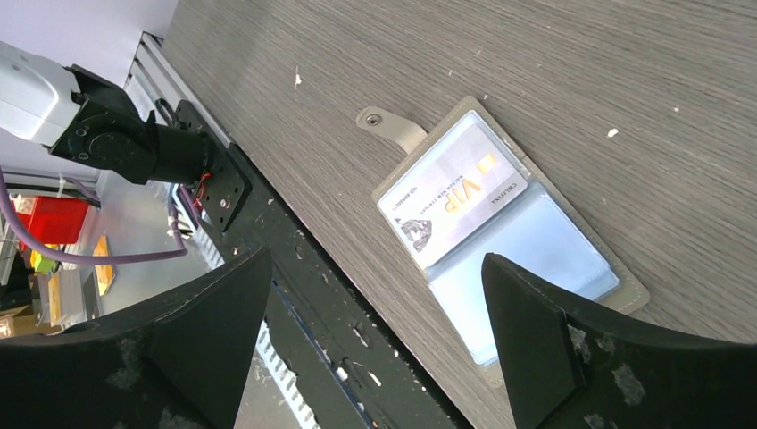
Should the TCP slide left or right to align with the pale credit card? right
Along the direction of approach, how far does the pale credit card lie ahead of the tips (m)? 0.094
